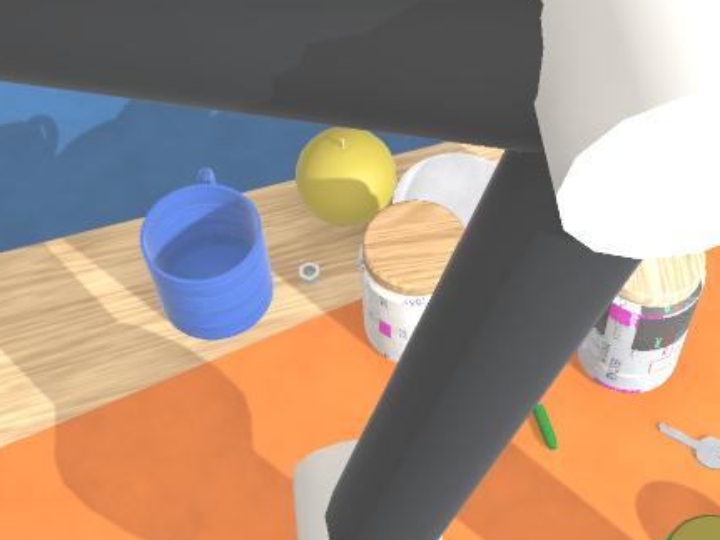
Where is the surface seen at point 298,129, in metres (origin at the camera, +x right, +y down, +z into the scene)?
(-0.068, -0.155, 1.341)

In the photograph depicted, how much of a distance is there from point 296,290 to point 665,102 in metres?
0.672

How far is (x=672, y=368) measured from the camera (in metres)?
0.919

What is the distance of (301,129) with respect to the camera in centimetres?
134.3

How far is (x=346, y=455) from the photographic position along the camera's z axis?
2.377 ft

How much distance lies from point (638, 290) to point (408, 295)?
6.41 inches

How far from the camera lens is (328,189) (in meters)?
0.971

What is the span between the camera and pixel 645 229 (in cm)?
39.6

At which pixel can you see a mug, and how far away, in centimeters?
(204, 249), 101.7 centimeters

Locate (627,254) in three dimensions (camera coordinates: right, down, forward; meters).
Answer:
(0.091, -0.005, 0.408)

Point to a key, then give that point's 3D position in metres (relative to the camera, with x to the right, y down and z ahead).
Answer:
(702, 448), at (0.257, 0.135, 0.897)

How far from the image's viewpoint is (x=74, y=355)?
3.195 ft

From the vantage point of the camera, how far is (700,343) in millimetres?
949

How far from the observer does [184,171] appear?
1.348 m
